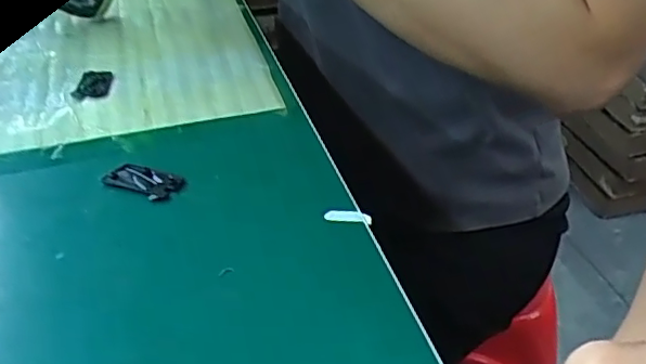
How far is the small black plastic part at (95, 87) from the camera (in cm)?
36.9
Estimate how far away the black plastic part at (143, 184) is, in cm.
29.5
